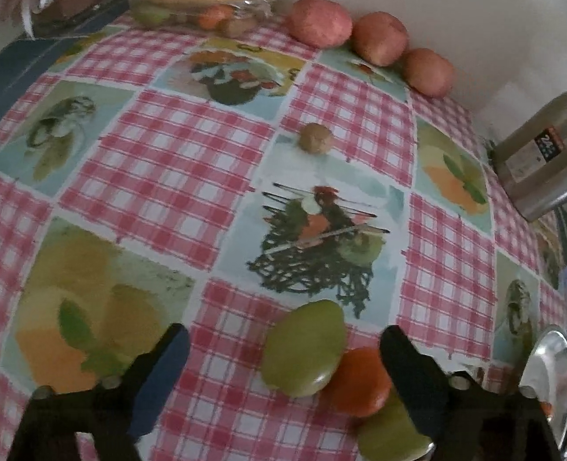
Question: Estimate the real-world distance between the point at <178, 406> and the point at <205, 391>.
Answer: I get 0.7 inches.

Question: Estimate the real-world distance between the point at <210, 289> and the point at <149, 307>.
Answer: I get 1.5 inches.

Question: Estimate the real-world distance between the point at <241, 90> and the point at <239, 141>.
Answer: I get 2.4 inches.

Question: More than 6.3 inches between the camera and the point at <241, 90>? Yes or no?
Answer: yes

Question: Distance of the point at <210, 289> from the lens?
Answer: Looks like 5.8 inches.

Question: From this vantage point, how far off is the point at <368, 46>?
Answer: The camera is 10.8 inches from the point at <368, 46>.

